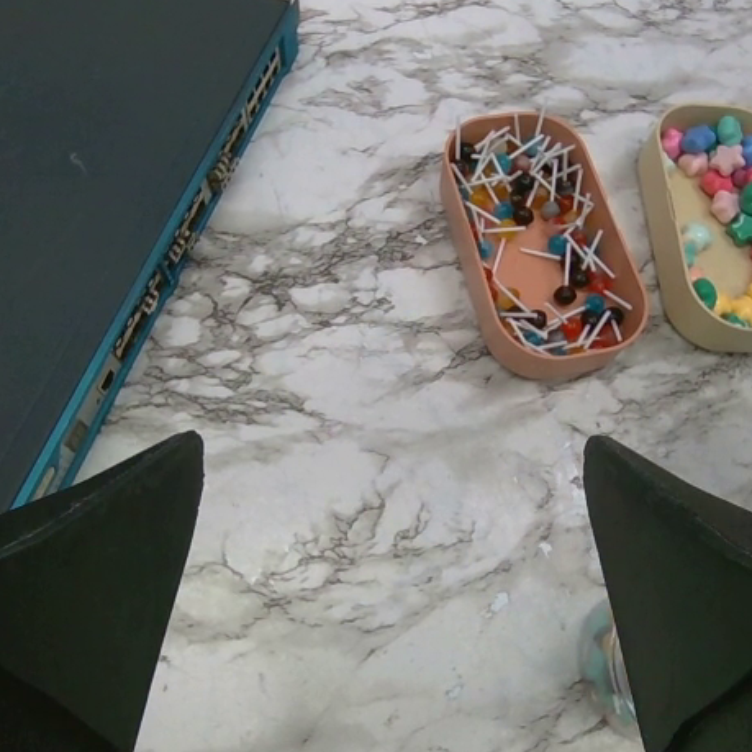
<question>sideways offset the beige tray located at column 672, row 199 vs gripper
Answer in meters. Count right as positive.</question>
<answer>+0.179</answer>
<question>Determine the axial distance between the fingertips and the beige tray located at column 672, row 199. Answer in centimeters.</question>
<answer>29.0</answer>
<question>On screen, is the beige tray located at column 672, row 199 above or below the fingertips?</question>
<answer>above</answer>
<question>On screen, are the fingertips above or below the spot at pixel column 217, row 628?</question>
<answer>above</answer>
